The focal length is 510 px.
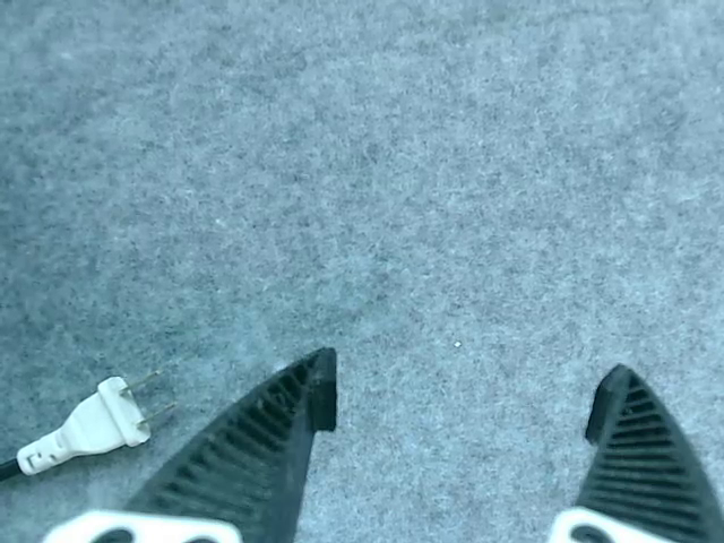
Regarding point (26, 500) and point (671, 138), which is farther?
point (671, 138)

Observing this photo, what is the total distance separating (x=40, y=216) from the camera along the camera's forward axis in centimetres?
18.1

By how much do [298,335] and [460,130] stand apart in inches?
3.95

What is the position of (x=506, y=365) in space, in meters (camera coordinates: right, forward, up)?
(0.049, 0.190, -0.035)

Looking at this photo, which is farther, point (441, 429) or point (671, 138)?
point (671, 138)

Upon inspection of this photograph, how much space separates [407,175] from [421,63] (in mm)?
46

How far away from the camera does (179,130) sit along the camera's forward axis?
0.619 feet

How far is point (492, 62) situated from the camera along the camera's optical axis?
0.204 m

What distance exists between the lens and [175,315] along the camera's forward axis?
0.182m

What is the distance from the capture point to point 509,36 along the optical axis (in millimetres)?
206

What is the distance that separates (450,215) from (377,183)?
31 mm

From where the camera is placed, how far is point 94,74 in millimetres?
188

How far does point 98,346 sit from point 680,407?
8.49 inches

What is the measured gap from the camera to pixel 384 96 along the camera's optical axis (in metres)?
0.198

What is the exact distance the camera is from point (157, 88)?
0.190 metres

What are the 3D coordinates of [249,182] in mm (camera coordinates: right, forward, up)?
(-46, 189, 33)
